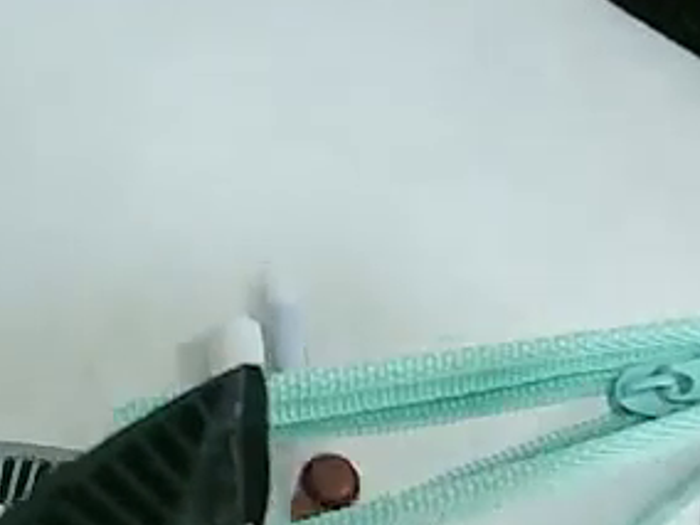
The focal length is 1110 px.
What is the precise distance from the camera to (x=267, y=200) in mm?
443

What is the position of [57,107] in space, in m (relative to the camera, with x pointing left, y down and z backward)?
(0.121, -0.064, -0.456)

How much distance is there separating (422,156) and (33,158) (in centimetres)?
15.9

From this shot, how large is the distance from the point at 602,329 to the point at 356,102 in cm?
14.2

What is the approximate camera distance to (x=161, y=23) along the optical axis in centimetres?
49.0

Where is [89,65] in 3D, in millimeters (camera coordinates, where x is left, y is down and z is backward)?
(111, -85, -472)

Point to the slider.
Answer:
(671, 380)

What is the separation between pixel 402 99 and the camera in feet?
1.58

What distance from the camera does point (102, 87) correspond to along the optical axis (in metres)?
0.47

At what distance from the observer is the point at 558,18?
520mm

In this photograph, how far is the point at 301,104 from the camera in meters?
0.47

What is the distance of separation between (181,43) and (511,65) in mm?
148

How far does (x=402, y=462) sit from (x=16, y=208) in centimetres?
17.7

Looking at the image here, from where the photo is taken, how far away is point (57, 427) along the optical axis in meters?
0.38

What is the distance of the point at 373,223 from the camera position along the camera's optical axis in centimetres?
44.3
